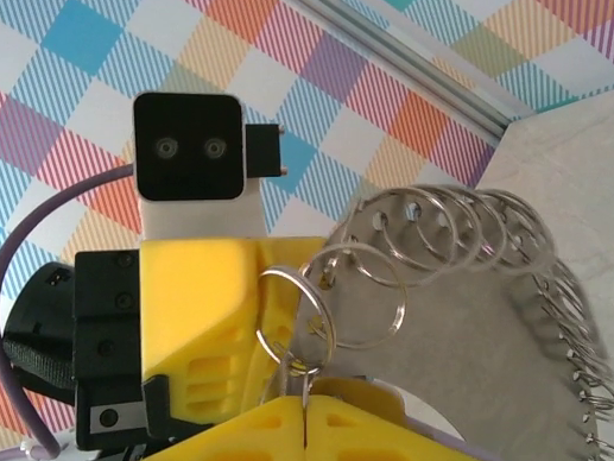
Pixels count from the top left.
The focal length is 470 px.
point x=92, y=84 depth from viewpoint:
70.1 cm
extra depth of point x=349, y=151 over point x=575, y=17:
24.1 cm
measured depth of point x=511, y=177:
68.9 cm
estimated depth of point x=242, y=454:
7.0 cm
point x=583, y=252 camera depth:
48.6 cm
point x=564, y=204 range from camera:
55.3 cm
